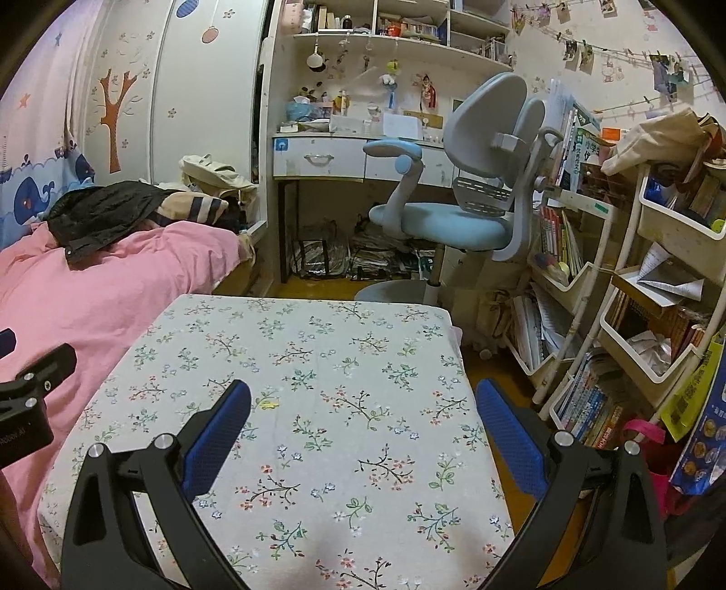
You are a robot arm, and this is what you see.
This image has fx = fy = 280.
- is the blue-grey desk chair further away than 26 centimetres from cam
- yes
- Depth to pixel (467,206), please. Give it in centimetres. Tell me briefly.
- Depth: 64.8 centimetres.
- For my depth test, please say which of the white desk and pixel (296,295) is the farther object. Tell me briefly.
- It would be pixel (296,295).
